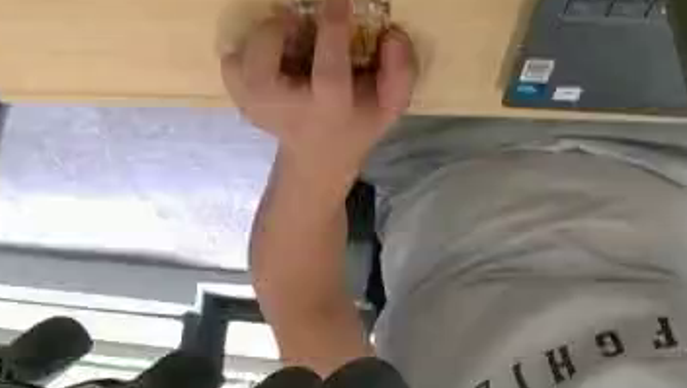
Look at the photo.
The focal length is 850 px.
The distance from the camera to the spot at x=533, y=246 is 94.9 centimeters.
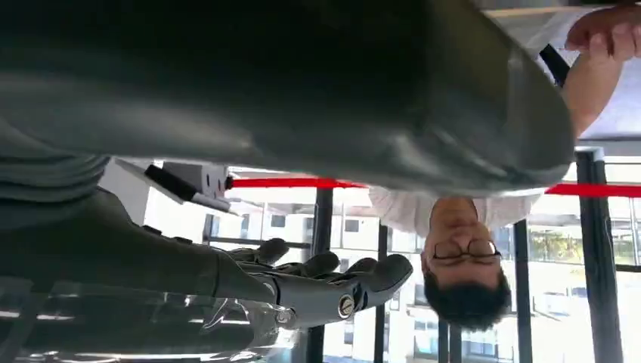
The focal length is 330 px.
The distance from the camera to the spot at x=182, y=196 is 106.5 centimeters.
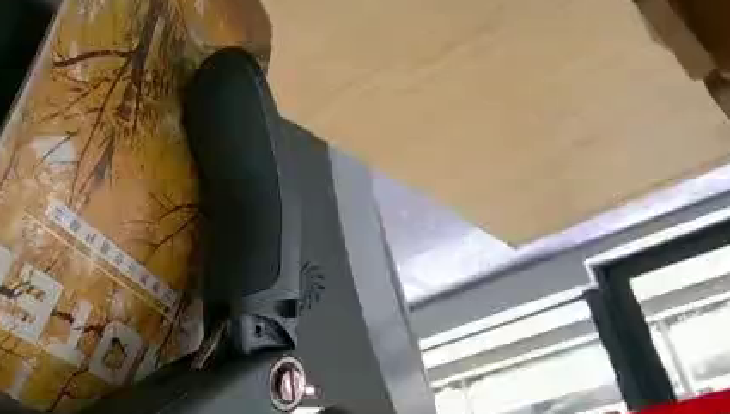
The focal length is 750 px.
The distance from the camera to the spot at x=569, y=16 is 33.0 centimeters.
